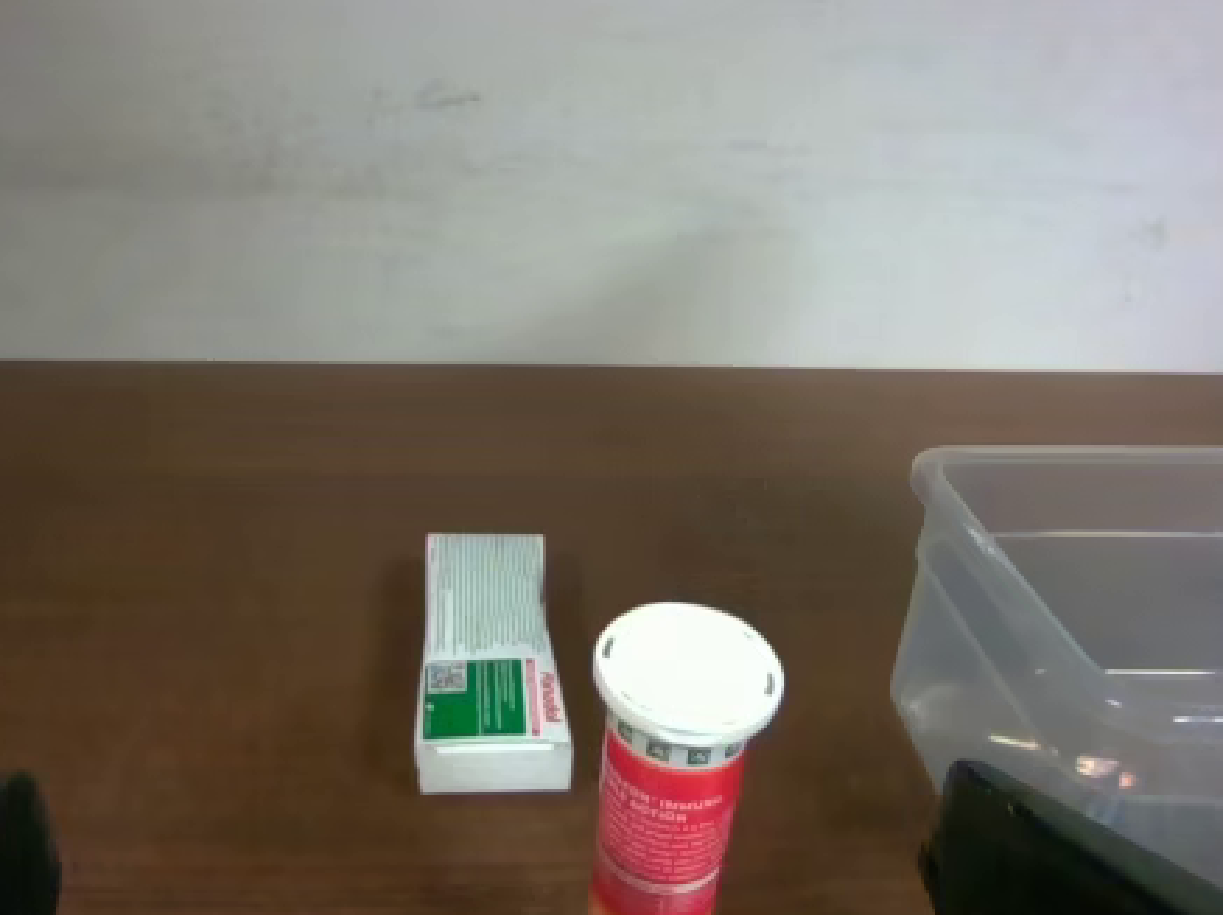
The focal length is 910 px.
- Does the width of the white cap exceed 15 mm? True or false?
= True
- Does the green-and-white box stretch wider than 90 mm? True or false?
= False
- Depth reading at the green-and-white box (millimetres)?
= 294
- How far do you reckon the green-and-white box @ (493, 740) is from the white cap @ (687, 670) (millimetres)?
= 145
